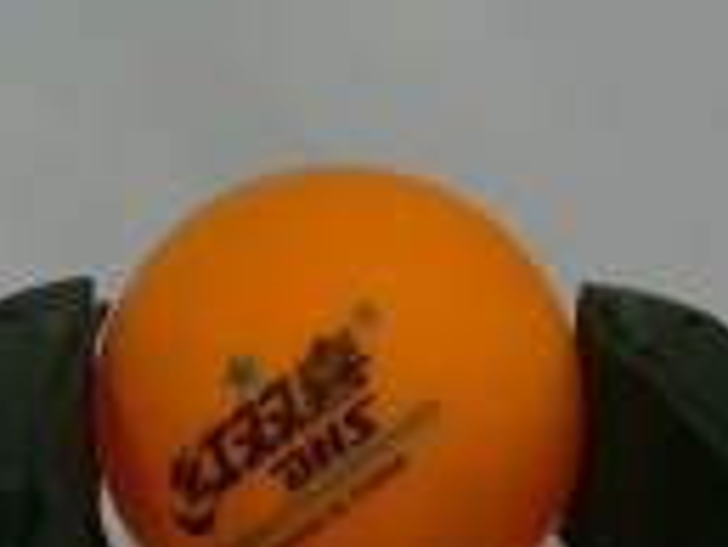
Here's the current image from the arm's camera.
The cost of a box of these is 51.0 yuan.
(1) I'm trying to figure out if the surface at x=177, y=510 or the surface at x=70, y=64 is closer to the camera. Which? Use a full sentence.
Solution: Looking at the surface at x=177, y=510 and the surface at x=70, y=64, what sits nearer the lens is the surface at x=177, y=510.
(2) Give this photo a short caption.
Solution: Orange DHS ball between dark gripper fingers
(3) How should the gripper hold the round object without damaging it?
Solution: Squeeze it only gently from both sides, since a thin shell can dent or crack.
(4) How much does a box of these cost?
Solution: 51.0 yuan
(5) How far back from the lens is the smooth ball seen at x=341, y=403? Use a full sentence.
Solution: The z-distance from the camera to the smooth ball seen at x=341, y=403 is 80mm.
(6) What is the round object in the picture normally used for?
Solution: It is normally used for playing table tennis.
